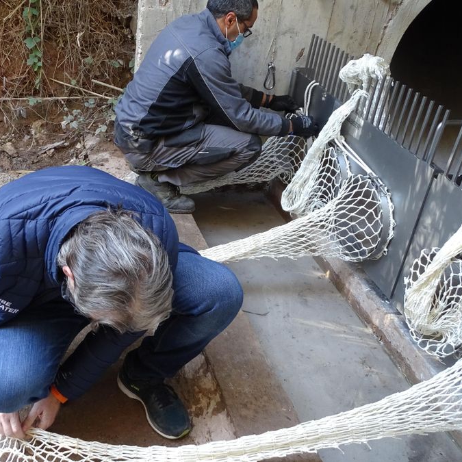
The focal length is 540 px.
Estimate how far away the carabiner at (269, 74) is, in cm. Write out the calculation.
Edges: (273, 61), (267, 90)
True size ~ 18.4 cm
Size in the image = sqrt((273 - 267)**2 + (90 - 61)**2) = 30 px
Distance from the camera = focal length * true size / size in the image = 540 * 18.4 / 30 = 331.2 cm
